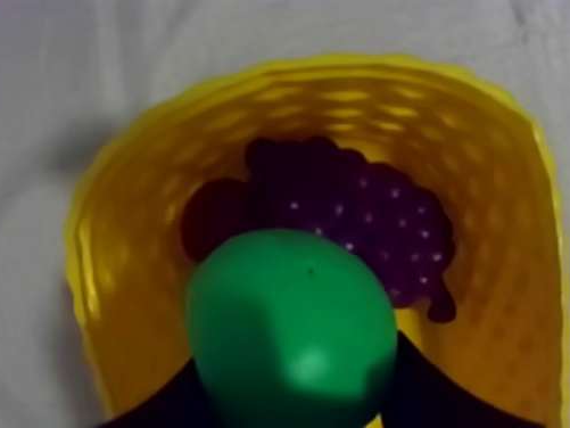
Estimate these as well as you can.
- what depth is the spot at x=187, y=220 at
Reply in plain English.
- Measured from the camera, the spot at x=187, y=220 is 23.5 cm away.
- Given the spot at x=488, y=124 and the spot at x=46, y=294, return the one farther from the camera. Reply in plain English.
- Between the spot at x=46, y=294 and the spot at x=488, y=124, the one that lies farther from the camera is the spot at x=46, y=294.
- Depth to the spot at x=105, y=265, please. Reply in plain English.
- The camera sees the spot at x=105, y=265 at a depth of 18.0 cm.
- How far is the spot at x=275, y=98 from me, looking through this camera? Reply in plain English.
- In camera coordinates, the spot at x=275, y=98 has a depth of 18.0 cm.
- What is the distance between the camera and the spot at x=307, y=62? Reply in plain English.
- The z-distance from the camera to the spot at x=307, y=62 is 16.2 cm.
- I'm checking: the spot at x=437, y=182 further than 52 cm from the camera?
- No
